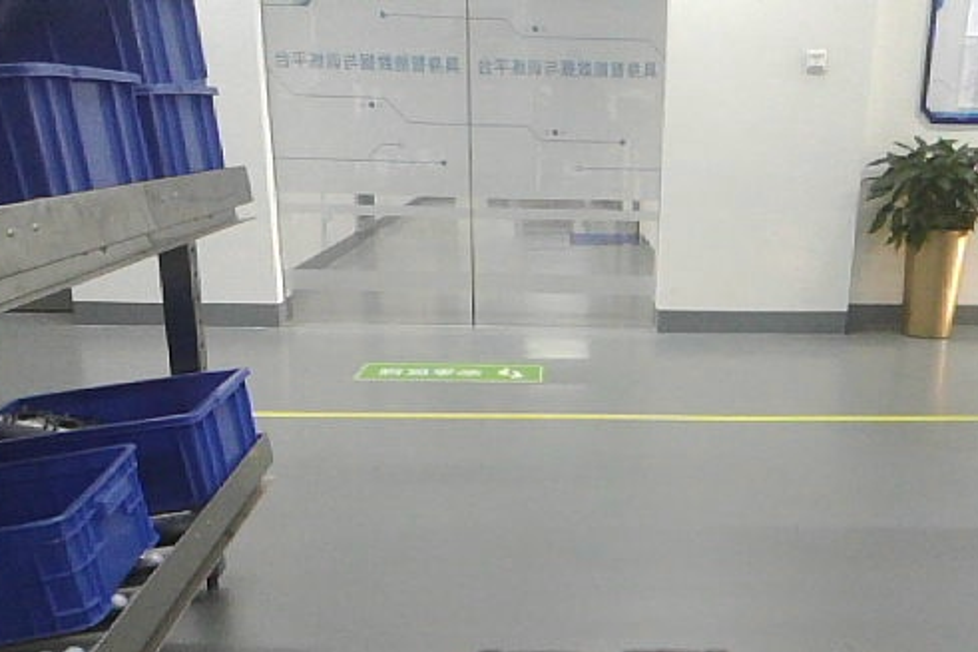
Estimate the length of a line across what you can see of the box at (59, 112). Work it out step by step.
True span ≈ 14.8 cm
Opposite edges: (59, 64), (59, 194)
Span in pixels = 194 - 64 = 130 px
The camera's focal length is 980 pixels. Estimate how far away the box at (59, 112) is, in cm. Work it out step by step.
Distance from the camera = focal length × true span / span in pixels = 980 × 14.8 / 130 = 111.6 cm
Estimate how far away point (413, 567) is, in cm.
223.7
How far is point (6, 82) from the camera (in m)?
1.10
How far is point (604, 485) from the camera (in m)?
2.74
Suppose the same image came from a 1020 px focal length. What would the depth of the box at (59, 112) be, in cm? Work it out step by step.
Distance from the camera = focal length × true span / span in pixels = 1020 × 14.8 / 130 = 116.1 cm
